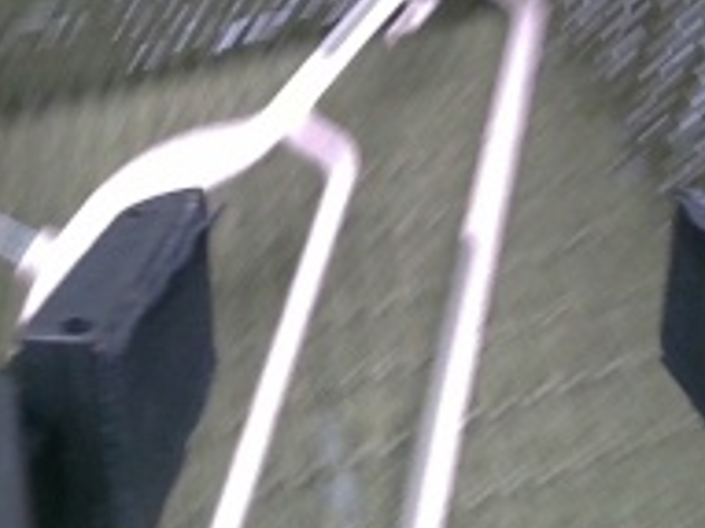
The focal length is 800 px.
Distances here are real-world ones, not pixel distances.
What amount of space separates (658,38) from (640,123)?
3.7cm

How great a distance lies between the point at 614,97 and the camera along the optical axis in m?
0.305

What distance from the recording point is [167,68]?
33.7 cm

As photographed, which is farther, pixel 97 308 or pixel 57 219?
pixel 57 219

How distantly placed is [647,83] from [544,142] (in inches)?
1.87

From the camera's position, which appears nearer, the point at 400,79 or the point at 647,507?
the point at 647,507

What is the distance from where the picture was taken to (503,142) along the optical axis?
0.311 metres

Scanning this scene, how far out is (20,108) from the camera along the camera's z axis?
33.2cm

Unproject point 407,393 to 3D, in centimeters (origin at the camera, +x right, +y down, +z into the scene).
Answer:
(1.8, 4.2, 26.7)

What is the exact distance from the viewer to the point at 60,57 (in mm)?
317

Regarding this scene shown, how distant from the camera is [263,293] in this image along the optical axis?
11.26 inches

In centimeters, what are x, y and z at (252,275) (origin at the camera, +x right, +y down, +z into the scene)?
(-3.6, 0.4, 29.0)

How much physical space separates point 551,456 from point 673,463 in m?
0.037

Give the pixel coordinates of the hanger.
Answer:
(311, 127)

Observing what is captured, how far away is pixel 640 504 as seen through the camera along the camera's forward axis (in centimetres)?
24.7

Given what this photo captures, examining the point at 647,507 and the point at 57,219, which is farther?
the point at 57,219

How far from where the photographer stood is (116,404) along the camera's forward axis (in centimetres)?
7.1

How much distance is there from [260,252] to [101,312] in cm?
22.0
